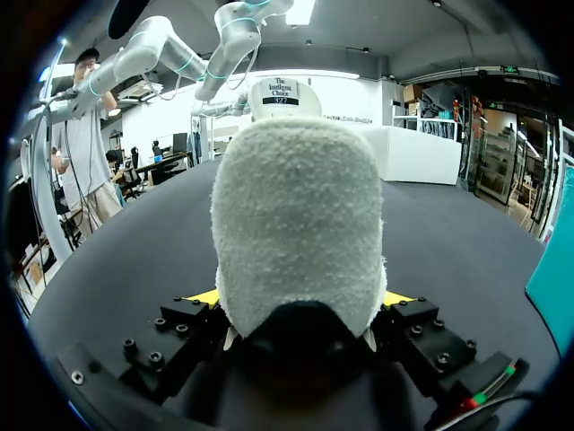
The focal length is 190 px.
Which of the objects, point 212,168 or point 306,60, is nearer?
point 212,168

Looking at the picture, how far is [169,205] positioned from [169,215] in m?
0.06

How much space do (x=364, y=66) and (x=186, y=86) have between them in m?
4.67

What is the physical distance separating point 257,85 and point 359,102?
4982mm

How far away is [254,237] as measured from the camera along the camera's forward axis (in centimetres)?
5.7

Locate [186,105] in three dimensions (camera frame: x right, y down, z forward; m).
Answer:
(-2.976, -3.025, 3.582)

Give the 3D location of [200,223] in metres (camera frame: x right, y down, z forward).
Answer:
(-0.145, 0.003, 0.246)

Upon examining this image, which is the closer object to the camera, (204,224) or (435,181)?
(204,224)

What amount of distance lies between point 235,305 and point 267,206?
0.129 ft

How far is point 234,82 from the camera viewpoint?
11.781ft

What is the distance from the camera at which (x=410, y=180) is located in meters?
0.44

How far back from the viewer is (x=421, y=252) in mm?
179

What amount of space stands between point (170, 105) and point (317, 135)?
5796 mm

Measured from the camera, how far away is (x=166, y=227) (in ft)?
0.76

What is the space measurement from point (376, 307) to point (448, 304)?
0.365ft

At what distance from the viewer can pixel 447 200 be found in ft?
1.09

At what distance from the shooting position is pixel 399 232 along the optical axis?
8.64 inches

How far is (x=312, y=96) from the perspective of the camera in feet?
0.49

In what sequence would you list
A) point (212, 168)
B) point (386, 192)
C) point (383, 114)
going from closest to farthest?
1. point (386, 192)
2. point (212, 168)
3. point (383, 114)

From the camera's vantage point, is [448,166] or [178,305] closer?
[178,305]

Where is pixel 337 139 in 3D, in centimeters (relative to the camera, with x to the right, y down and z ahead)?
(1.1, -2.4, 5.2)

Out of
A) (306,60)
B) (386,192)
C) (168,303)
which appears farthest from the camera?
(306,60)

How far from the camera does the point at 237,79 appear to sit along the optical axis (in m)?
3.52
